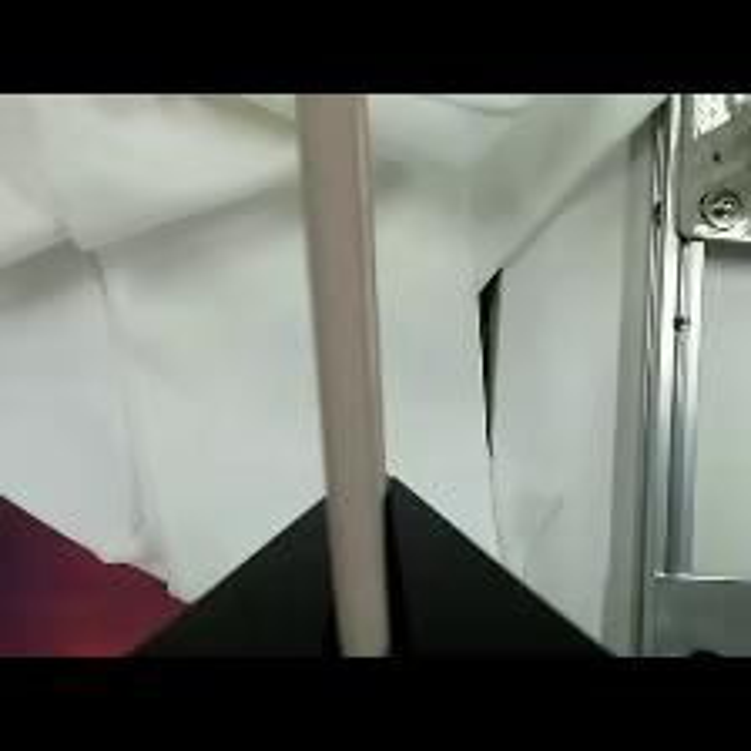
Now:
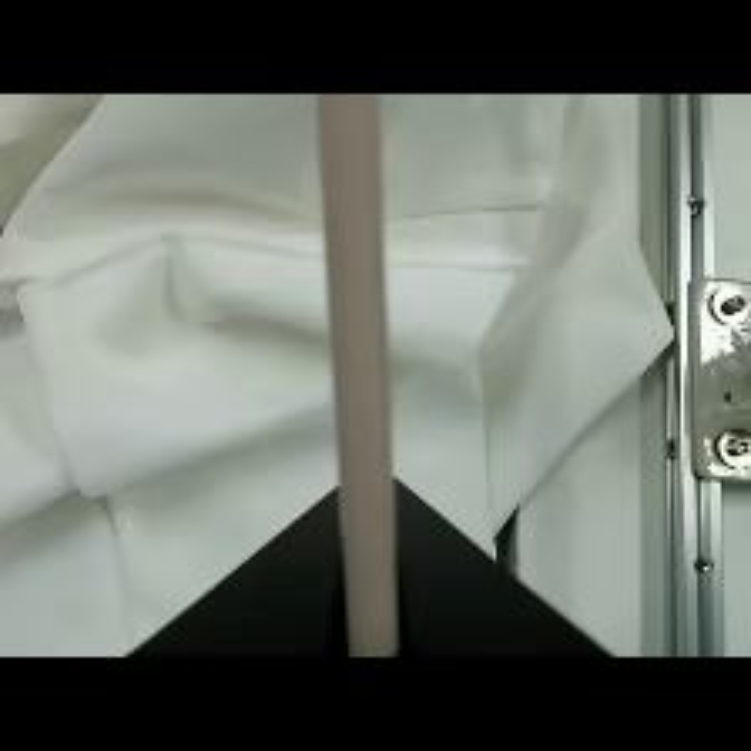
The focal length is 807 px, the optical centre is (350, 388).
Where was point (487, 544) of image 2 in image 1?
[471, 304]
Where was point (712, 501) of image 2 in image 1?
[694, 260]
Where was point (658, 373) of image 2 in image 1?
[648, 136]
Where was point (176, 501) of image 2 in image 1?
[163, 258]
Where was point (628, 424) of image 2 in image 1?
[614, 188]
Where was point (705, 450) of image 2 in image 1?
[691, 212]
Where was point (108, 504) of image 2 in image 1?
[96, 261]
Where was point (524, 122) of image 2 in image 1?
out of view
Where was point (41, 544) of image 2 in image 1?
[32, 299]
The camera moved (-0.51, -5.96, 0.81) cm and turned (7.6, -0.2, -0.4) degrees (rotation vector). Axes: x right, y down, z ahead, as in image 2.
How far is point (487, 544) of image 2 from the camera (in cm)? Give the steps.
Same point in image 1: (471, 304)
Lens distortion: small
Corrected for the turn = (471, 304) rotated by (-7.6, 0.2, 0.4) degrees = (473, 412)
Disparity in y = 412 − 544 = -132 px
Pixels from centre = 412 − 388 = 24 px
Depth = (focal length × move down − pixels from centre × move ahead) / disparity = (807 × (-5.96) − 24 × 0.81) / (-132) = (-4809.72 − 19.44) / (-132) = -4829.16 / (-132) = 36.6 cm
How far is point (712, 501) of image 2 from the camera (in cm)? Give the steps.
Same point in image 1: (694, 260)
Lens distortion: small
Corrected for the turn = (694, 260) rotated by (-7.6, 0.2, 0.4) degrees = (694, 370)
Disparity in y = 370 − 501 = -131 px
Pixels from centre = 370 − 388 = -18 px
Depth = (focal length × move down − pixels from centre × move ahead) / disparity = (807 × (-5.96) − (-18) × 0.81) / (-131) = (-4809.72 − (-14.58)) / (-131) = -4795.14 / (-131) = 36.6 cm
